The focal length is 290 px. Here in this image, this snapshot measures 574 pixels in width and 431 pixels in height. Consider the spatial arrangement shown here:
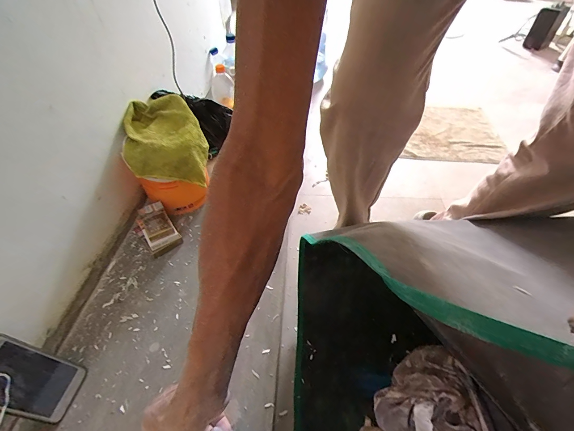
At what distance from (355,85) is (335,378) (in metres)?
0.489

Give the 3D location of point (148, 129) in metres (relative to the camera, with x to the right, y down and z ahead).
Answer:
(-0.285, -0.177, 0.592)

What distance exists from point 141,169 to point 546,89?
1.685 metres

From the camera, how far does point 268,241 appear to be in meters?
0.272

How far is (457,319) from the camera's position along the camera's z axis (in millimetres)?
141

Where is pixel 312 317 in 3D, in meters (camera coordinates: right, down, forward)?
(0.051, 0.205, 0.576)

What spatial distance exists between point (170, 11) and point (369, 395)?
1031mm

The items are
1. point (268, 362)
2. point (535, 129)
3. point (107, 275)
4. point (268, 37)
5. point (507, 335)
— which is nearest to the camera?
point (507, 335)

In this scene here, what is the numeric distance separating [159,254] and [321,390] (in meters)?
0.409

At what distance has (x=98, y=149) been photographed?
2.421 ft

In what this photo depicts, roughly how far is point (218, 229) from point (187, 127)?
0.431 m

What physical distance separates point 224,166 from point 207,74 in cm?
98.8

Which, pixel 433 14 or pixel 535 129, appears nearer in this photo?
pixel 433 14

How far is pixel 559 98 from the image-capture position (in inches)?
13.78

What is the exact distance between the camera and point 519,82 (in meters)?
1.341

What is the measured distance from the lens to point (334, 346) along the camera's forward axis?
1.802 feet

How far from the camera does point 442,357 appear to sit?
0.446m

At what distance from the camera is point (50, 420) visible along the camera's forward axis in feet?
1.301

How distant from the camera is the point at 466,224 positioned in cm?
49.6

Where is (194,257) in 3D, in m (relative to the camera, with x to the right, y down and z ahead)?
(-0.194, 0.088, 0.601)

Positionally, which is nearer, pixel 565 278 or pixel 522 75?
pixel 565 278

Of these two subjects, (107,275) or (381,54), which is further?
(107,275)

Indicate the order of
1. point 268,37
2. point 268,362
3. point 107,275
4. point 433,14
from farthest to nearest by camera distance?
point 107,275 > point 268,362 > point 433,14 > point 268,37
